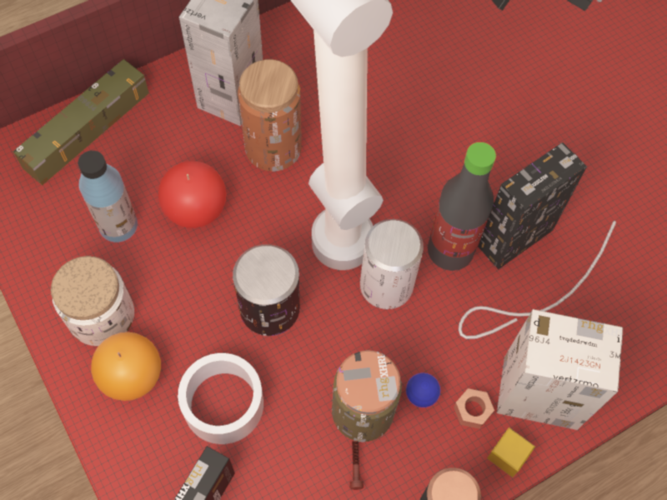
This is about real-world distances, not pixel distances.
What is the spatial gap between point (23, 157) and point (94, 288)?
240mm

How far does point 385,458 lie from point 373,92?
0.504 metres

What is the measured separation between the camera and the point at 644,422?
1698 millimetres

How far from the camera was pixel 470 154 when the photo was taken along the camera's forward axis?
0.949 meters

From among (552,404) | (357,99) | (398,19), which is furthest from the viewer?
(398,19)

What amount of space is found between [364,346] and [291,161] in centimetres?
26.6

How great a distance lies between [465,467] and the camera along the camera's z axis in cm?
104.0

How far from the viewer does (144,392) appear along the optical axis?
1.035 meters

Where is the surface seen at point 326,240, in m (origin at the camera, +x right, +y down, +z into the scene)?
(-0.009, -0.012, 1.121)

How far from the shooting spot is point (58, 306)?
1.012 meters

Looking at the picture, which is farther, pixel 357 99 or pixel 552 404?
pixel 552 404

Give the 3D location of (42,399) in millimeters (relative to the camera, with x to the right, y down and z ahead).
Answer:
(-542, 278, 1693)

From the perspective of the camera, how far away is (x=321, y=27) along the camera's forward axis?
71.3 centimetres

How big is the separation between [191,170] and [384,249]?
0.875ft

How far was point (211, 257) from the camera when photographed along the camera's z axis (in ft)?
3.761

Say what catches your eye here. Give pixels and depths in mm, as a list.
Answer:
- box [560,370]: 926 mm
- jar [270,114]: 1080 mm

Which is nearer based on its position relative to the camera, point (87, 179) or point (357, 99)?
point (357, 99)

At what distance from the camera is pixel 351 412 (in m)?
0.955
